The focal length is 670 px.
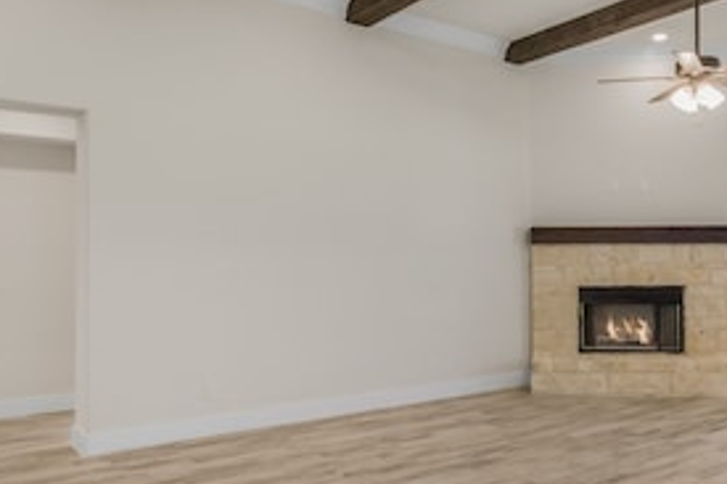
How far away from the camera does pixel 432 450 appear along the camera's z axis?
14.9 ft

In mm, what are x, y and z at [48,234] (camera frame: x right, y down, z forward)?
(-2593, -73, 6462)

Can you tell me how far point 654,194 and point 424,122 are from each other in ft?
8.14

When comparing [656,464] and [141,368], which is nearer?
[656,464]

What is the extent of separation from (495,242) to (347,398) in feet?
7.03

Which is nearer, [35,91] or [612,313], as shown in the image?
[35,91]

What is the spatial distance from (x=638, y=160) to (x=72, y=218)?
5.36 meters

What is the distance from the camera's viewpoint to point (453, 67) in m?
6.43

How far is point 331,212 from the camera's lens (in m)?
5.78

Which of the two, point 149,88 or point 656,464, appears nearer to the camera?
point 656,464

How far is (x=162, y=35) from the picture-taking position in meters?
5.14

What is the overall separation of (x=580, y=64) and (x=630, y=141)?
37.6 inches

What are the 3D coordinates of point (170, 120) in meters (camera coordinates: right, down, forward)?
(-1.29, -0.87, 5.16)

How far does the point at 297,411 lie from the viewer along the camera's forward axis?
218 inches

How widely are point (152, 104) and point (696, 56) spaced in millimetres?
3743

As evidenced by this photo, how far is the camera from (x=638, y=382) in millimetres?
5881

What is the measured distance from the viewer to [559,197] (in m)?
6.77

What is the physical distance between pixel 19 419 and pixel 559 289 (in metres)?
4.84

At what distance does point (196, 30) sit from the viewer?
5.25 meters

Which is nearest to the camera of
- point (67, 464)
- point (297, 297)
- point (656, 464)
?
point (656, 464)

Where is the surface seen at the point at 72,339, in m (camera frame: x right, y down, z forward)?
(-2.43, 0.85, 6.53)

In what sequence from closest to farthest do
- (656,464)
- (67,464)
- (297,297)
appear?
(656,464) → (67,464) → (297,297)

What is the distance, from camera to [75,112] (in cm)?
496
